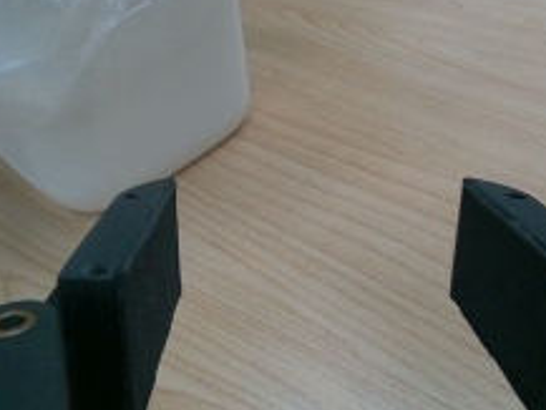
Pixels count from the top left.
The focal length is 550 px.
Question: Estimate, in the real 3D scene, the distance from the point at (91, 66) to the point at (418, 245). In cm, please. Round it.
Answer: 13 centimeters

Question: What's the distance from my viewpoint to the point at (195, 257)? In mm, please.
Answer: 196 millimeters

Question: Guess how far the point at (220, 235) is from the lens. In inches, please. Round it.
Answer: 8 inches

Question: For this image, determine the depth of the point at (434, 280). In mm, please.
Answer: 176 millimeters

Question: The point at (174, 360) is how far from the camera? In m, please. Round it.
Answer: 0.16 meters

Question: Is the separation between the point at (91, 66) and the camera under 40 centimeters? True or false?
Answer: True

